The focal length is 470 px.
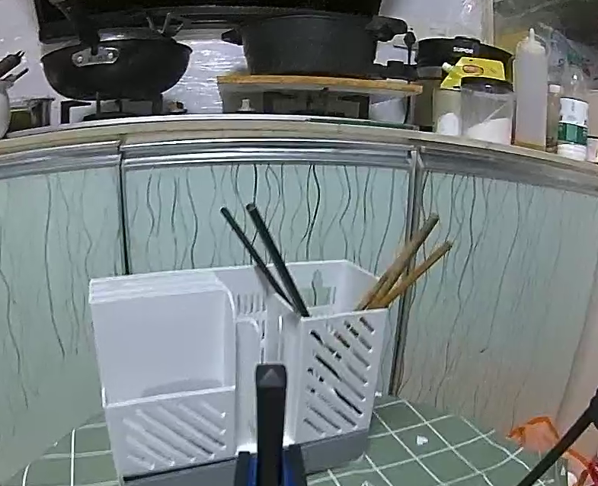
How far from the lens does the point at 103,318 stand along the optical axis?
0.316m

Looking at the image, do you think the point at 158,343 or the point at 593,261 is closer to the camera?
the point at 158,343

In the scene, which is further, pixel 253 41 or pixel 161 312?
pixel 253 41

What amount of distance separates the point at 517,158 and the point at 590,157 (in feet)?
0.732

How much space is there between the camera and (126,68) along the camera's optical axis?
32.28 inches

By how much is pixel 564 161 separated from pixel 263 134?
53.7cm

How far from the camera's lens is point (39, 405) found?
0.715m

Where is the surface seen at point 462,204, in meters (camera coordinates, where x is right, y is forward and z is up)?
(0.265, 0.737, 0.072)

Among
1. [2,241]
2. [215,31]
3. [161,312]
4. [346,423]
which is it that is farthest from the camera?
[215,31]

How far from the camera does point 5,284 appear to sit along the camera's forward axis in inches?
26.06

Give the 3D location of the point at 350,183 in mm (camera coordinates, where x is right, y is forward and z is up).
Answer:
(78, 719, 94)

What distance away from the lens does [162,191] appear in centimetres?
68.0

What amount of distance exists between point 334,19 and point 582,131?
0.527 m

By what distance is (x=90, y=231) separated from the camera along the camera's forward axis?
0.672 m

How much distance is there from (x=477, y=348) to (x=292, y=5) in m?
0.936

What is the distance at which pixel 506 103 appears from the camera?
2.605 feet

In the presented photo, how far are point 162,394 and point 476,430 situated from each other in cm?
35.7

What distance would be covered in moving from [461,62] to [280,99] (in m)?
0.419

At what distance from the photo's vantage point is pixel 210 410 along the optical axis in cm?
34.0

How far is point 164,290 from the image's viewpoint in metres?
0.342

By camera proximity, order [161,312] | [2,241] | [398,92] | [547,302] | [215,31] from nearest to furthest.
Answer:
[161,312] < [2,241] < [547,302] < [398,92] < [215,31]

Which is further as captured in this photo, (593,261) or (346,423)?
(593,261)

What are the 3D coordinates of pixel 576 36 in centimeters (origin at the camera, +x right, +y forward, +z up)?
(66.7, 92.3, 54.4)
